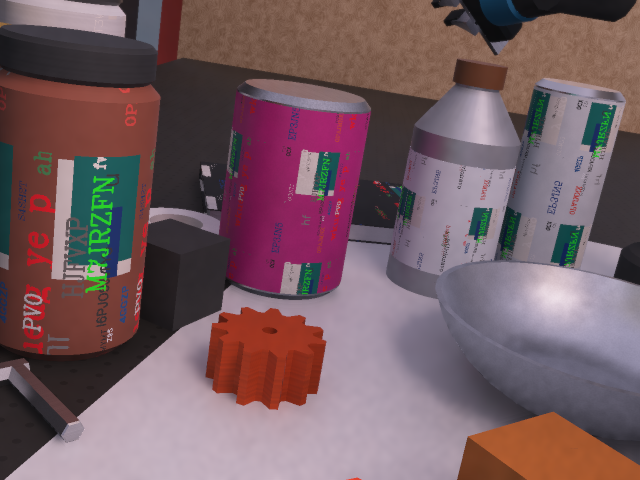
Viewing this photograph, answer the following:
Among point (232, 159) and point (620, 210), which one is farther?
point (620, 210)

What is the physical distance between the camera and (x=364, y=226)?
55.2cm

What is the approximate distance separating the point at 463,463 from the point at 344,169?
8.15 inches

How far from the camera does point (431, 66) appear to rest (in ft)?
4.979

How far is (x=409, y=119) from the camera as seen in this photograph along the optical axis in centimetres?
120.5

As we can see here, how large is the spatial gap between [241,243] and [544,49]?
1.227 meters

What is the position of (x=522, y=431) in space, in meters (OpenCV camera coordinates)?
(0.063, 0.060, 0.246)

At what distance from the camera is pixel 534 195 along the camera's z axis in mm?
465

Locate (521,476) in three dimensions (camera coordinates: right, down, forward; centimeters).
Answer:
(5.7, 6.7, 22.1)

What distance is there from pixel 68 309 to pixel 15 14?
0.194 meters

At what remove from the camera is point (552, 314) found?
42.2cm

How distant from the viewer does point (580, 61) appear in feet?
4.912

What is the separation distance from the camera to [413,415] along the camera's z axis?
330mm

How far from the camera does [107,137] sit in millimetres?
299

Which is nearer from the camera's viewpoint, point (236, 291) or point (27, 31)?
point (27, 31)

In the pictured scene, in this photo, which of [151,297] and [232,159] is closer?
[151,297]

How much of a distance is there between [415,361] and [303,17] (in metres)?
1.229
